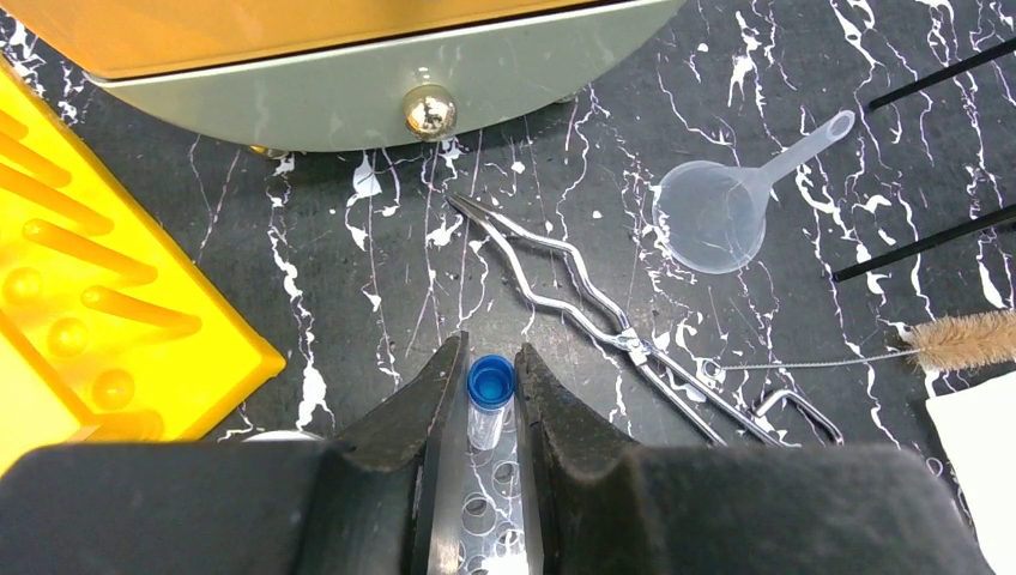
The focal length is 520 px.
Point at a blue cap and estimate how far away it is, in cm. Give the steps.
Location: (491, 371)
Endpoints: (491, 355), (491, 409)
Size in the image = 409 - 355 = 54 px
Actual size ≈ 1.4 cm
Depth = focal length * actual size / size in the image = 520 * 1.4 / 54 = 13.5 cm
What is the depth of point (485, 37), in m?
0.188
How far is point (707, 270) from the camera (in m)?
0.274
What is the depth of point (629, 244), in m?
0.273
